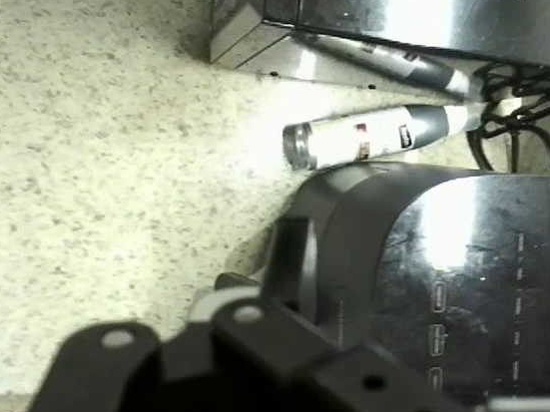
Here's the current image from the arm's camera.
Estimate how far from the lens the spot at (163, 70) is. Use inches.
About 30.4 inches.

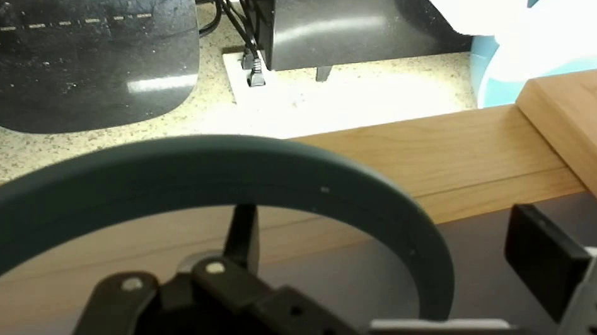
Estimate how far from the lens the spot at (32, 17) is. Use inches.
About 17.3 inches.

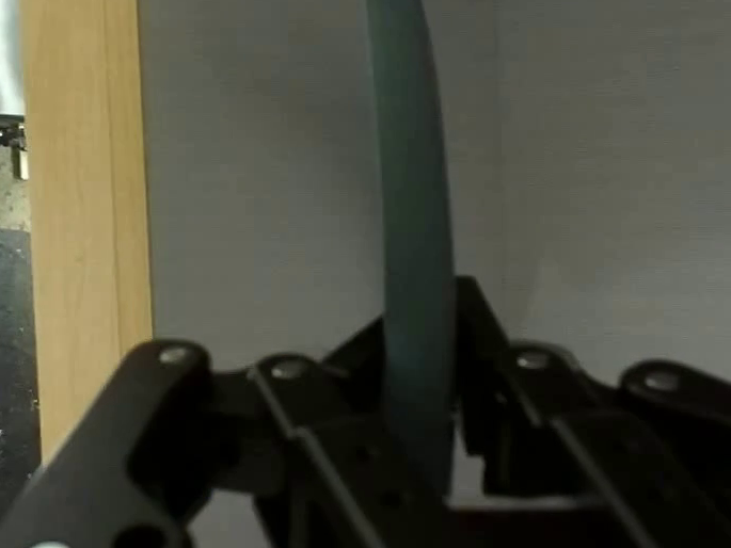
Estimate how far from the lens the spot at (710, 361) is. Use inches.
About 16.2 inches.

